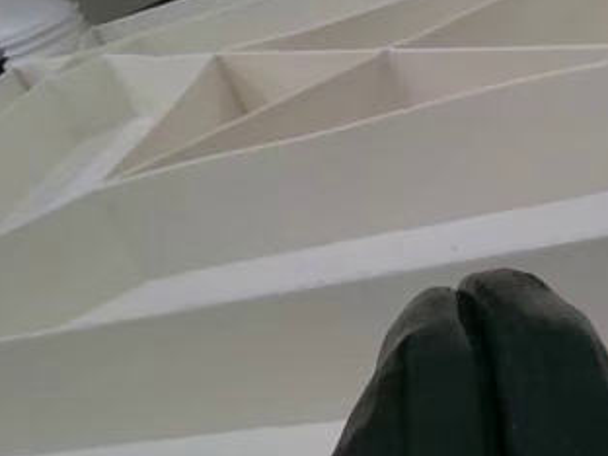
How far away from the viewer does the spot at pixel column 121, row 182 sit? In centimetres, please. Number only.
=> 18.5
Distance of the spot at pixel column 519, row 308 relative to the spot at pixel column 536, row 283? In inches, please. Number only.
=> 0.3
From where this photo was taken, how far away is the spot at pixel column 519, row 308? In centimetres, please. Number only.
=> 7.7
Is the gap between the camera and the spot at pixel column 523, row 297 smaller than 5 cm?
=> No
